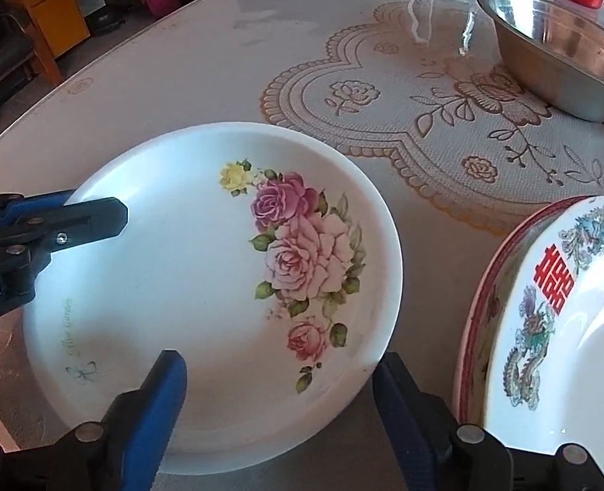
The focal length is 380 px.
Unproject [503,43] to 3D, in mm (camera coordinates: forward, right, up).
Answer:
(233, 156, 154)

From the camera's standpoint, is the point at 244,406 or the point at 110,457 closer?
the point at 110,457

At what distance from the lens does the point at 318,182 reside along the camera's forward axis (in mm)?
161

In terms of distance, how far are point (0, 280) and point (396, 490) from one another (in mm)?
147

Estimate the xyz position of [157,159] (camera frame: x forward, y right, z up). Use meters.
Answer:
(0.170, -0.068, 0.042)

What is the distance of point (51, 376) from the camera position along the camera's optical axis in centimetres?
11.4

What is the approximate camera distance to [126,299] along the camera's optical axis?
15.0 cm

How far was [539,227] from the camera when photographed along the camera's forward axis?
0.411 ft

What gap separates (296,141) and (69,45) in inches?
107.22

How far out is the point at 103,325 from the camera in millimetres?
142

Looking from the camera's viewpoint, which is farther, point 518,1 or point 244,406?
point 518,1

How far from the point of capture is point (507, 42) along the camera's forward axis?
0.732ft

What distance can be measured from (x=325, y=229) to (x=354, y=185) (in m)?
0.022

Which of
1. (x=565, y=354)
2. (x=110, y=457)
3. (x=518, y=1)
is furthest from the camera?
(x=518, y=1)

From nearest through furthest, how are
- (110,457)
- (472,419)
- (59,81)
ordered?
(110,457) < (472,419) < (59,81)

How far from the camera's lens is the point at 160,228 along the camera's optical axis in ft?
0.549

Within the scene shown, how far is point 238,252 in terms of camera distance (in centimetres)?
16.2

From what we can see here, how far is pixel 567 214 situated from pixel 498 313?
5.8 cm

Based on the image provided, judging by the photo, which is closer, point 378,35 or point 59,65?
point 378,35

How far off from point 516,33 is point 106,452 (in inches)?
11.61

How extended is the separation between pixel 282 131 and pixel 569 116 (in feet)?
0.745

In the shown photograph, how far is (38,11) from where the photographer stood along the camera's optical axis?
5.243 feet

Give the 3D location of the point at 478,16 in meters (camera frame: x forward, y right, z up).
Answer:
(0.329, 0.195, 0.249)
